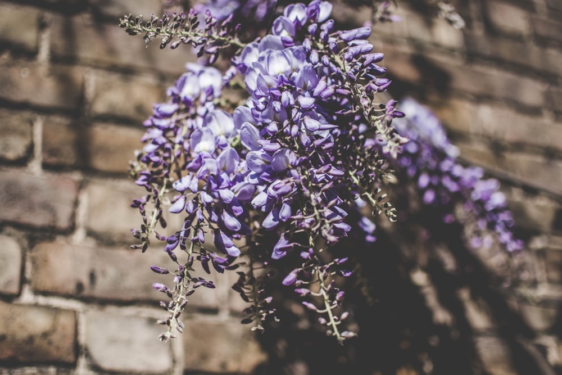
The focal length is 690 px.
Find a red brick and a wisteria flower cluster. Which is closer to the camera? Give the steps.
Red brick: pixel (117, 275), depth ≈ 66.6 cm
Wisteria flower cluster: pixel (451, 179), depth ≈ 76.0 cm
Comparison: 66.6 < 76.0
Answer: red brick
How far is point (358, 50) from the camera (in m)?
0.541
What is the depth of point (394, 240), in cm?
77.7
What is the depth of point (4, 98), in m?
0.672
